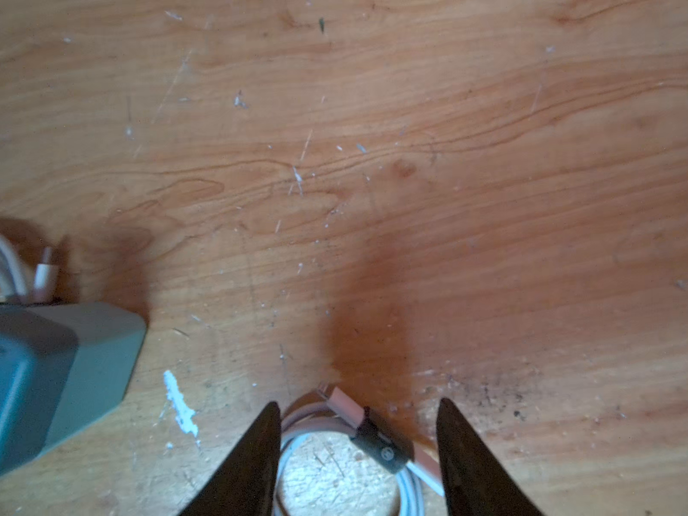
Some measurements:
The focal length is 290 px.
[INFO] pixel [544, 248] distance from lens: 120 millimeters
[INFO] pixel [681, 200] z distance from camera: 116 millimeters
[INFO] pixel [306, 170] depth value: 130 millimeters
[INFO] pixel [115, 498] z distance from camera: 132 millimeters
[INFO] depth of pixel [591, 157]: 120 millimeters
